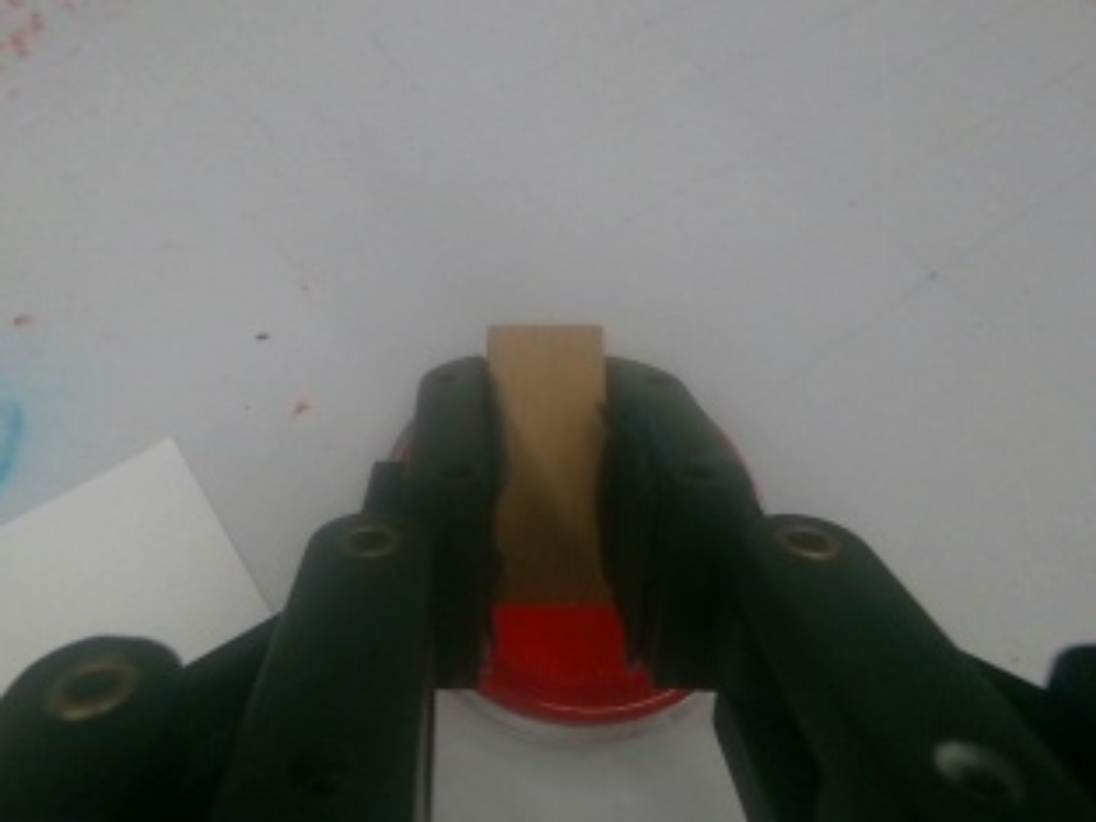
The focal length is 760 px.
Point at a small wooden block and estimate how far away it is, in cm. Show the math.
Location: (548, 358)
Endpoints: (545, 326), (549, 599)
Apparent span = √((549 − 545)² + (599 − 326)²) = 273 px
Real span ≈ 3.7 cm
Distance = focal length × real span / apparent span = 760 × 3.7 / 273 = 10.3 cm
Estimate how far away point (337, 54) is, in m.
0.230
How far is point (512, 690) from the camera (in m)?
0.135
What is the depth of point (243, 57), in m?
0.227
